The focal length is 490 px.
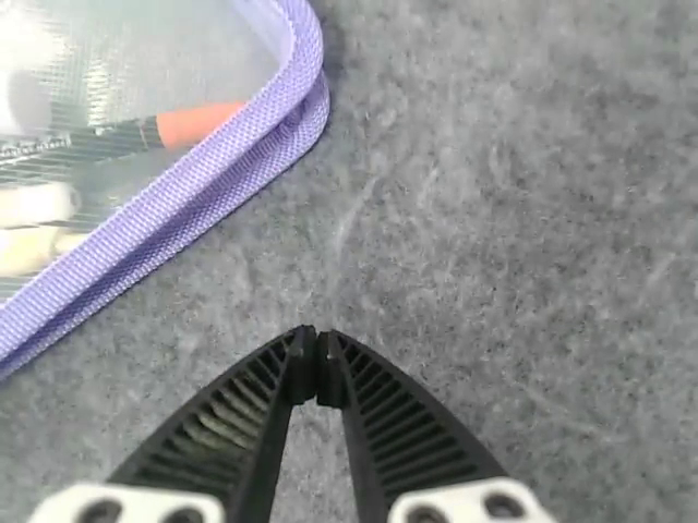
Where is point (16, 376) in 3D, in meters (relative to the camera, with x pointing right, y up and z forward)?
(-0.101, -0.037, 0.153)

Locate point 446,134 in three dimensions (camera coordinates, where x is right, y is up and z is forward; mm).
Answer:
(30, 36, 146)

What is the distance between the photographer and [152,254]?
0.145 meters

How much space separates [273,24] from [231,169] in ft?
0.151

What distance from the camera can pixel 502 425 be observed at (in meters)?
0.134

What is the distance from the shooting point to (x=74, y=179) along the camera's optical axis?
0.512ft

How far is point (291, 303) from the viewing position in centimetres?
14.5

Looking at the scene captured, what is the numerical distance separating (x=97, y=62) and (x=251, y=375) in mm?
122

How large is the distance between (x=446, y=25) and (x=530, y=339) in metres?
0.096

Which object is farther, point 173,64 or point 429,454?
point 173,64

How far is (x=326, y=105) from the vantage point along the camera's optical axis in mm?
147

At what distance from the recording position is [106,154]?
0.157 metres

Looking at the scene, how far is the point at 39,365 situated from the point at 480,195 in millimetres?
142

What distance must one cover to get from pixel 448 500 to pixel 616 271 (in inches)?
3.66

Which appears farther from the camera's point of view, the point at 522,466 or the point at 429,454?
the point at 522,466

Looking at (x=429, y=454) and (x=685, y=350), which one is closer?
(x=429, y=454)

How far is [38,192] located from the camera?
0.156 m

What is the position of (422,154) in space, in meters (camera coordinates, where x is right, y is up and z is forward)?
(0.023, 0.030, 0.146)

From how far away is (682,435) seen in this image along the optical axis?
13.0 centimetres

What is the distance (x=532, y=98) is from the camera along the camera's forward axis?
145mm

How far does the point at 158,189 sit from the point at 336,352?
6.4 centimetres
